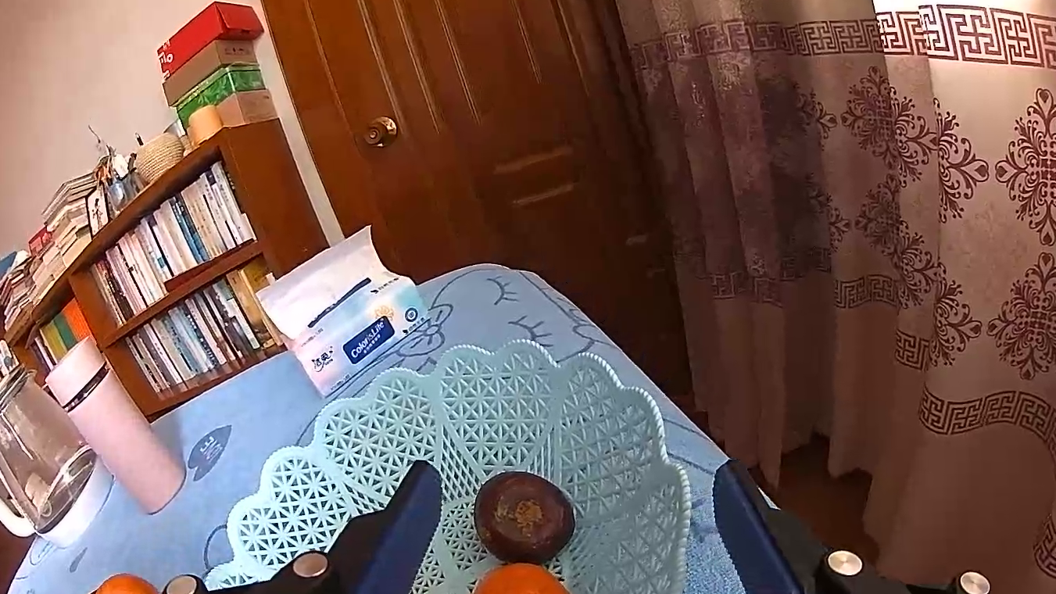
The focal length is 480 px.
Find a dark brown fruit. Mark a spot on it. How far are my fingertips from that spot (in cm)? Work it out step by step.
Where the fingertips would meet: pixel (577, 478), depth: about 12.9 cm
Dark brown fruit: pixel (524, 519), depth: about 18.7 cm
Ahead = object depth - fingertip depth = 18.7 - 12.9 = 5.8 cm
Right of the fingertips: about -2.1 cm
Down from the fingertips: about 3.4 cm
Distance = sqrt(ahead^2 + right^2 + down^2) = sqrt(5.8^2 + (-2.1)^2 + 3.4^2) = 7.0 cm
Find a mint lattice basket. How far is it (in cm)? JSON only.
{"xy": [485, 413], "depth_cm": 24.8}
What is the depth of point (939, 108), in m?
0.287
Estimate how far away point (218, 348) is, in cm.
105.2
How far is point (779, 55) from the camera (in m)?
0.590
